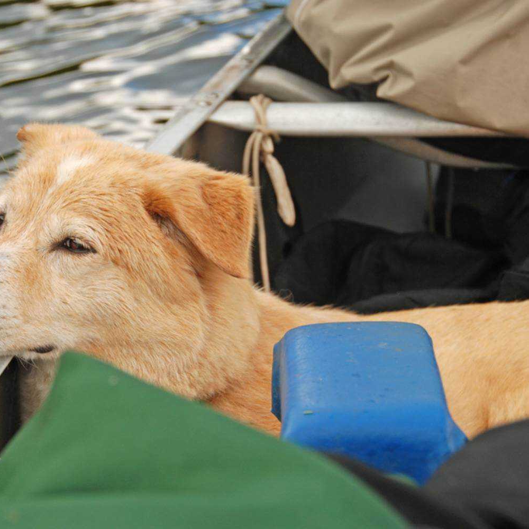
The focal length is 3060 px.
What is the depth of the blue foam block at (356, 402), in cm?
181.2
